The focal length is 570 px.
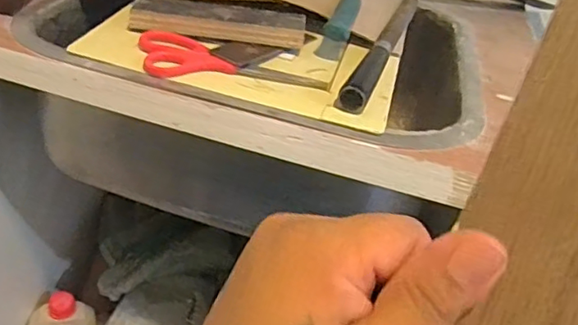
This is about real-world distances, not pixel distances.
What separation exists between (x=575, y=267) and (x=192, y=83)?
0.362 metres

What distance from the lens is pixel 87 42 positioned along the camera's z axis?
1.739 feet

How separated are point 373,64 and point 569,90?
344 mm

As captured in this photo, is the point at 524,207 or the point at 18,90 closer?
the point at 524,207

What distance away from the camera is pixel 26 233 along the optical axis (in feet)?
2.852

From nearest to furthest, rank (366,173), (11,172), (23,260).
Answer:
(366,173)
(11,172)
(23,260)

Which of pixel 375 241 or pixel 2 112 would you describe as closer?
pixel 375 241

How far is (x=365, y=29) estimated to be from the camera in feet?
2.029

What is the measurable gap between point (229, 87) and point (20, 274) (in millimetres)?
605

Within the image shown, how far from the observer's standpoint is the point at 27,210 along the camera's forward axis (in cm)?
84.5

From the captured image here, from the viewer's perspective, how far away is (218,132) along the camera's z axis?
49.8cm

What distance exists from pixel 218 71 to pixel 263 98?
0.054 meters

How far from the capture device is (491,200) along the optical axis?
21.2 cm

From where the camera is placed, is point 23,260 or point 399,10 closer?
point 399,10

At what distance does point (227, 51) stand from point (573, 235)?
39.4cm

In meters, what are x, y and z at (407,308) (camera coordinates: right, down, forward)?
(0.037, 0.046, 0.194)

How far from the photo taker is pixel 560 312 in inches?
7.86

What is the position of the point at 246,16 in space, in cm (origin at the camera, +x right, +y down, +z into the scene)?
(-4.5, -15.0, 57.4)

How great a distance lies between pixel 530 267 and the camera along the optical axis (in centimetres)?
20.4

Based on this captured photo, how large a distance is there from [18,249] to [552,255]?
2.742 ft

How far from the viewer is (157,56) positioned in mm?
518

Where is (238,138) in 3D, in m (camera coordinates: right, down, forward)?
(-0.045, -0.021, 0.498)

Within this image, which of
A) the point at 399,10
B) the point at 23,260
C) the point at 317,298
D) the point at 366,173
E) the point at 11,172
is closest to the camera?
the point at 317,298
